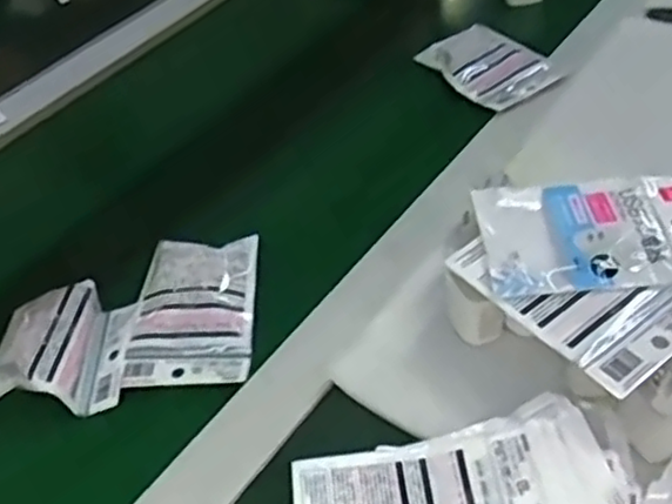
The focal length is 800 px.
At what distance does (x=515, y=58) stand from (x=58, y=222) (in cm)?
49.3

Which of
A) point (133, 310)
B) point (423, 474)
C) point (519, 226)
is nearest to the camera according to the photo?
point (423, 474)

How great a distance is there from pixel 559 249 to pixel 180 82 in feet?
2.363

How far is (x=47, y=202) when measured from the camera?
82.2 centimetres

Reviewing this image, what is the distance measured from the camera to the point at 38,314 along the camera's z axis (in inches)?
22.59

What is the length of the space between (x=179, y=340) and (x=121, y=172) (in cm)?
59.1

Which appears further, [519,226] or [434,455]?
[519,226]

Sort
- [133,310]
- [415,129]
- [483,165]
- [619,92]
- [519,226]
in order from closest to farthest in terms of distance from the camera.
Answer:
[519,226], [133,310], [483,165], [415,129], [619,92]

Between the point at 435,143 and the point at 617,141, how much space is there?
0.355m

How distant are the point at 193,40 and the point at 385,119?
304 millimetres

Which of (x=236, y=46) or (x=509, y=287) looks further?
(x=236, y=46)

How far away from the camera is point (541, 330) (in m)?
0.470

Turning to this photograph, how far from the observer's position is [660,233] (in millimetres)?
499

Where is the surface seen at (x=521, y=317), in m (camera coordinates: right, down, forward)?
(0.111, 0.039, 0.478)

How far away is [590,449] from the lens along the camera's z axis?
0.447 meters

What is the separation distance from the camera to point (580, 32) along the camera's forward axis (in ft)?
3.341

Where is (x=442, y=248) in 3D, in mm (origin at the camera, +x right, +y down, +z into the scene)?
(75, -2, 562)

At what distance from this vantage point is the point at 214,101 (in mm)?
1095

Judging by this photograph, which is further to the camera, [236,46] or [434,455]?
[236,46]

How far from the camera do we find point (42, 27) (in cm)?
111.1

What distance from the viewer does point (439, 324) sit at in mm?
550

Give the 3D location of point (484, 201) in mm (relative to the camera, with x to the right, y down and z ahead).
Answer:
(101, -34, 540)

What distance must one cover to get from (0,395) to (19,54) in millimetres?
712
